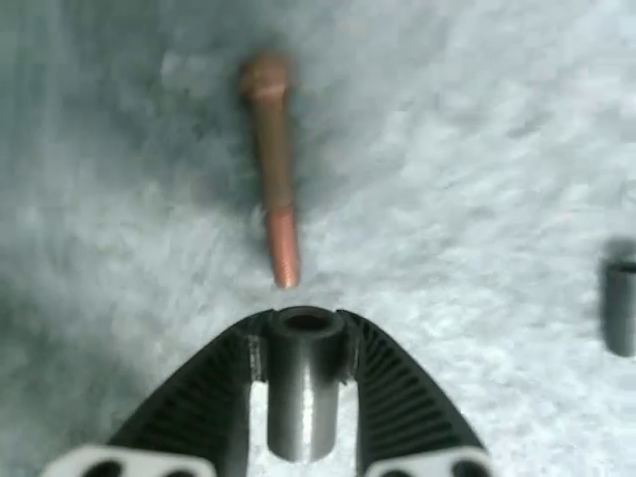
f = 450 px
Prompt: Is pixel <431, 93> nearer the camera than pixel <227, 416>, or is it the reverse?
Response: Pixel <227, 416>

Prompt: Tell me the distance from the camera to pixel <455, 310>. (Unit: centimetres)
Response: Approximately 17.0 centimetres

Prompt: Distance, pixel <79, 167> to pixel <431, 93> in centimetres?
Response: Approximately 11.7 centimetres

Prompt: Which of these two is further from the camera: pixel <79, 167>, pixel <614, 145>?
Response: Pixel <614, 145>

Prompt: depth from camera for pixel <86, 73>
(Unit: centimetres)
Response: Approximately 13.7 centimetres

Prompt: How much distance separates the camera from pixel <102, 383> in centimetres?
Response: Approximately 15.7 centimetres

